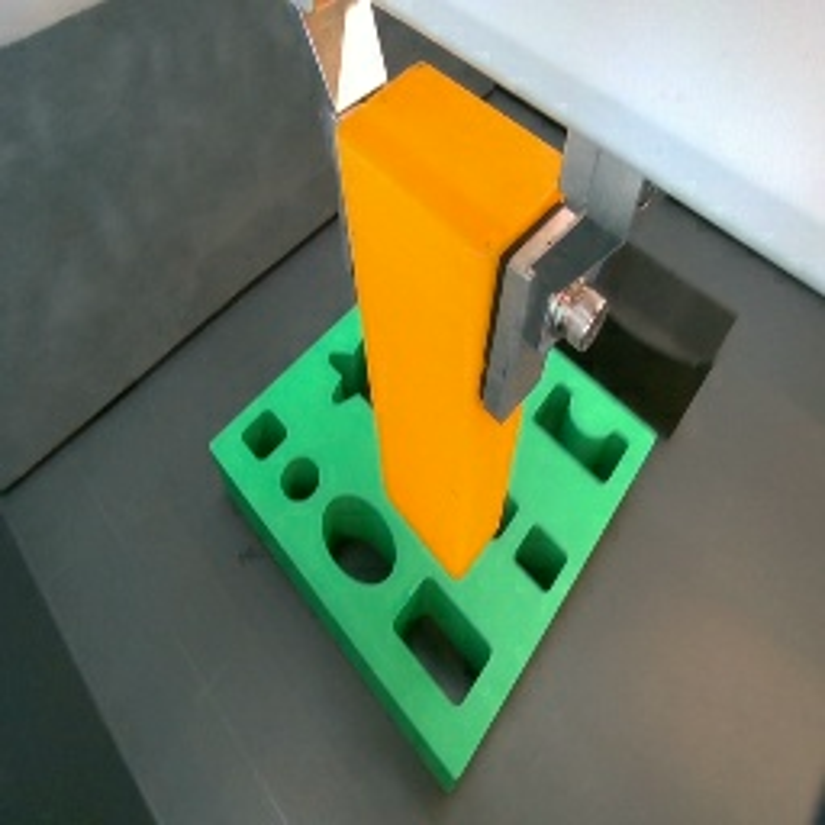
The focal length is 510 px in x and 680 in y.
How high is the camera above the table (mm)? 347
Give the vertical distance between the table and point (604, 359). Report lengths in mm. 22
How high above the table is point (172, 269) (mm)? 39
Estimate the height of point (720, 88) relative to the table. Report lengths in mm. 315
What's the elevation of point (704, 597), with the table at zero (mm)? 0
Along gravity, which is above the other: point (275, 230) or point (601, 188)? point (601, 188)
